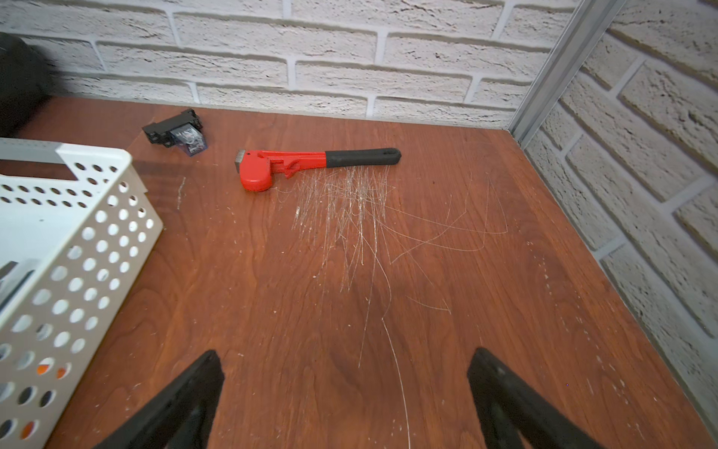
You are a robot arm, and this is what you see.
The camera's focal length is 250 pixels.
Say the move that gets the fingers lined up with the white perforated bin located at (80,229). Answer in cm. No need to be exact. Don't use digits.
Left eighteen centimetres, up zero centimetres

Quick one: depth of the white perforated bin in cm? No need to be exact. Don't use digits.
Seventeen centimetres

